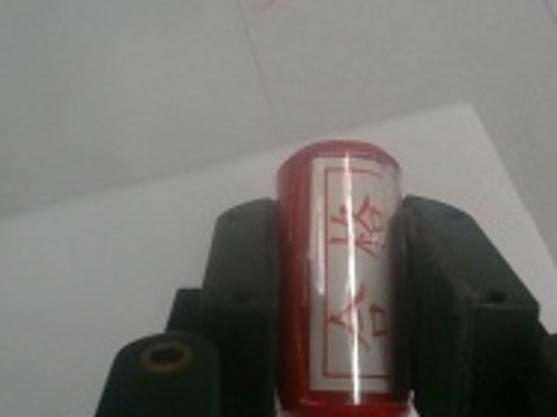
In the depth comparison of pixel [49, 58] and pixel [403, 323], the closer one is pixel [403, 323].
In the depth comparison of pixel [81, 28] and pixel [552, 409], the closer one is pixel [552, 409].
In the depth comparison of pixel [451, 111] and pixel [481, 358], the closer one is pixel [481, 358].
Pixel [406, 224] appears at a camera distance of nine centimetres.
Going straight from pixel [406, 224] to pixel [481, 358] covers three centimetres.
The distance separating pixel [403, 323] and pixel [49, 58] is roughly fifteen centimetres.
